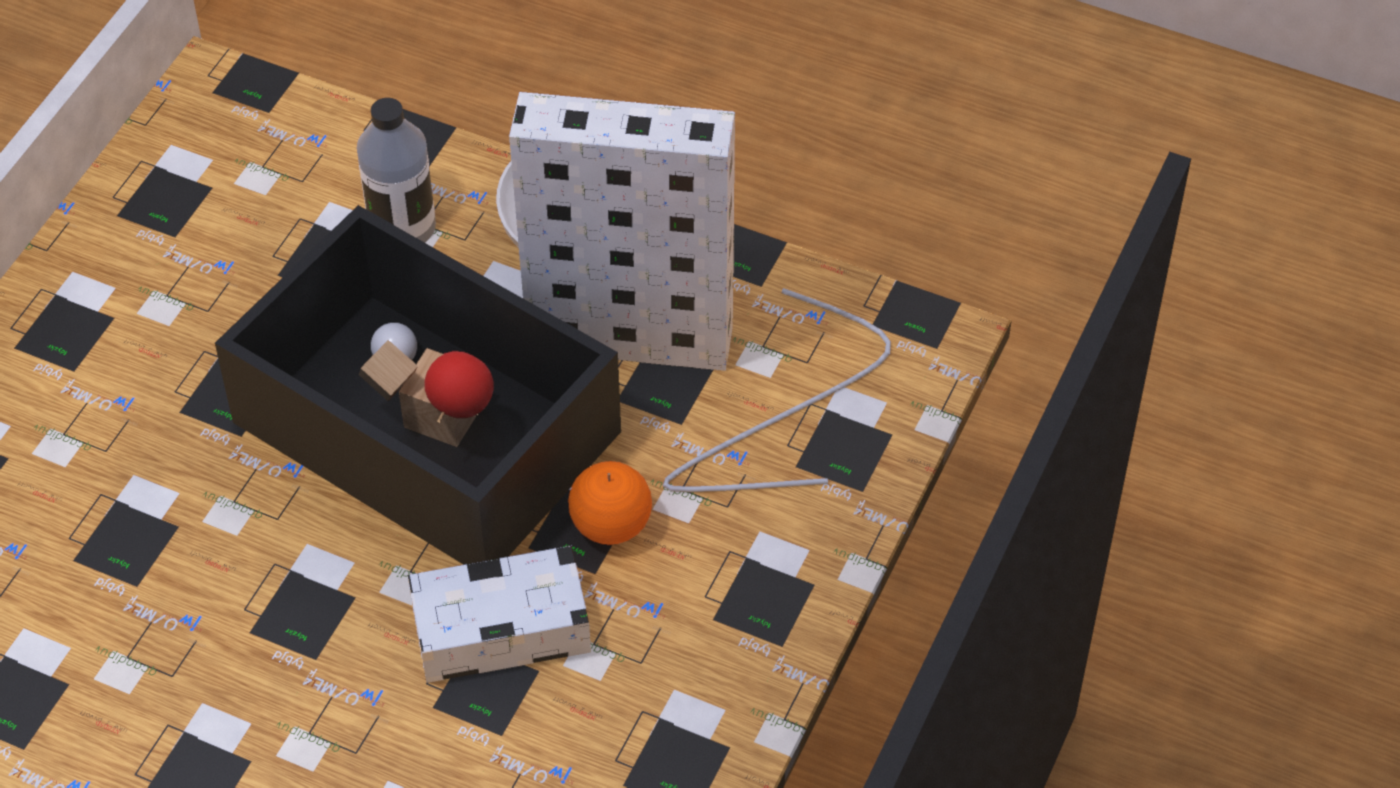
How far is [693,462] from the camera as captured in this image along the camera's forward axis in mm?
2527

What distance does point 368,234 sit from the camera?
8.420 ft

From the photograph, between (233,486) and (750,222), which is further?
(750,222)

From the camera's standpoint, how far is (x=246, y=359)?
2.454 metres

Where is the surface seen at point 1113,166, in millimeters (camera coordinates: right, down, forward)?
(544, -299, 3631)

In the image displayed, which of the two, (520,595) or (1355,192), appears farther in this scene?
(1355,192)

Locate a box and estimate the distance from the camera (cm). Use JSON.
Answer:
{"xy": [499, 614], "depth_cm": 237.4}

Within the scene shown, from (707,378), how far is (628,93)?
3.908 ft

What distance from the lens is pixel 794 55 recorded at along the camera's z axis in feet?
12.316

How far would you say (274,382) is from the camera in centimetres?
244.5

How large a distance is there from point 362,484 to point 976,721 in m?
0.590

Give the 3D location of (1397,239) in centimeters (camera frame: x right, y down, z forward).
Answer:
(89.7, -19.9, 355.4)

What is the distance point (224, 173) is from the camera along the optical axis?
9.014ft

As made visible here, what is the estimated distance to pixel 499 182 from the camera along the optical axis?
2.668 metres

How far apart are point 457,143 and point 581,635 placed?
618 mm

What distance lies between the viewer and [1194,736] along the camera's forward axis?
311.2 centimetres

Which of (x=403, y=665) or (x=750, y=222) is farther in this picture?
(x=750, y=222)

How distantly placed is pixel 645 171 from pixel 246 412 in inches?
17.55
